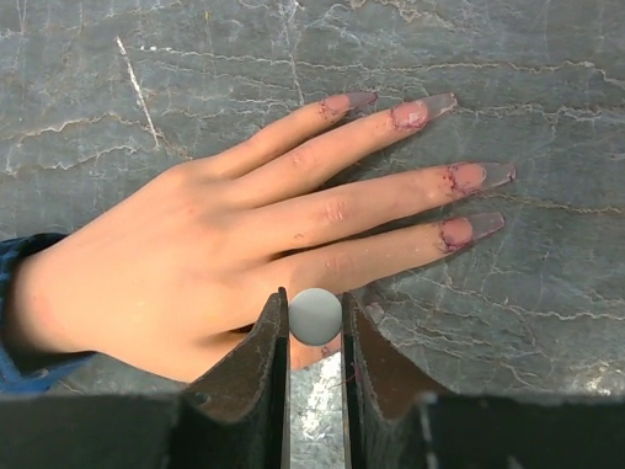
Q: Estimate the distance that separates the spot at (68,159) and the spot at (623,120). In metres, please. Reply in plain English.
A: roughly 0.254 m
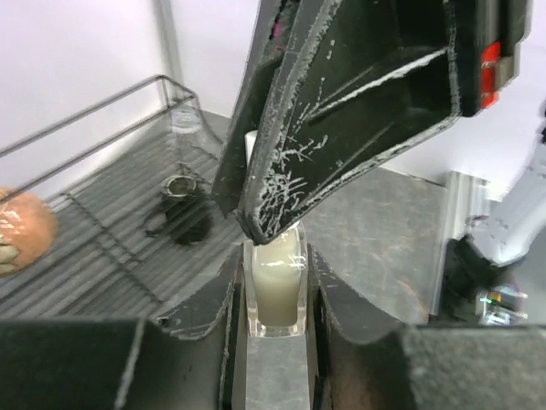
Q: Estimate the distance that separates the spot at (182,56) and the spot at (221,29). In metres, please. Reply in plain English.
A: roughly 0.143 m
